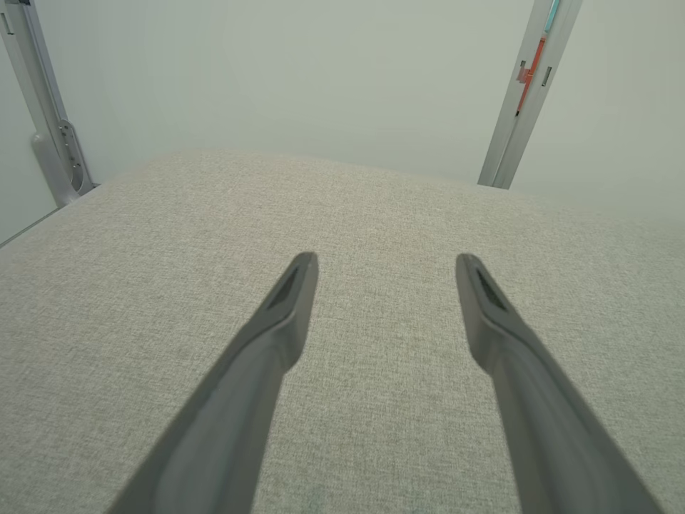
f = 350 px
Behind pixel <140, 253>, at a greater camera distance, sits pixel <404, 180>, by 15 cm.
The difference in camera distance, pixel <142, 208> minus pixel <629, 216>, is -7 cm.
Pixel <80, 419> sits 19 cm from the camera.
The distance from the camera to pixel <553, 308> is 26 cm.
